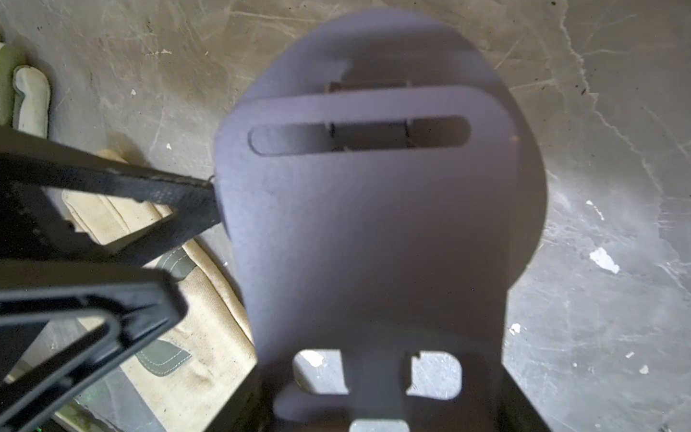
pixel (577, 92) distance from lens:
155 millimetres
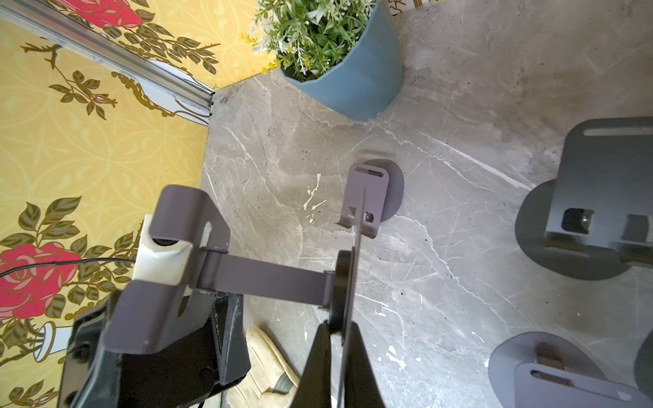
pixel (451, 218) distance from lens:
263 millimetres
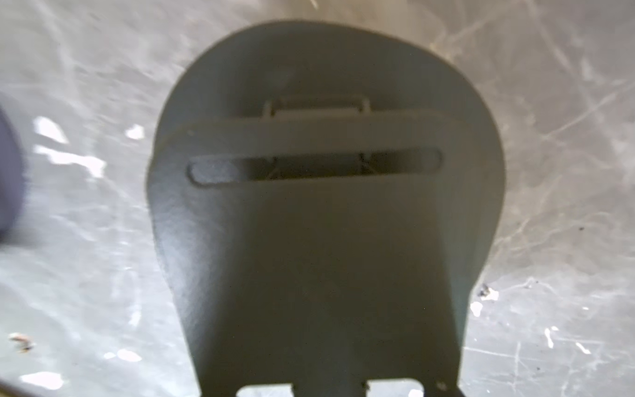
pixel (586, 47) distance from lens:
90 millimetres
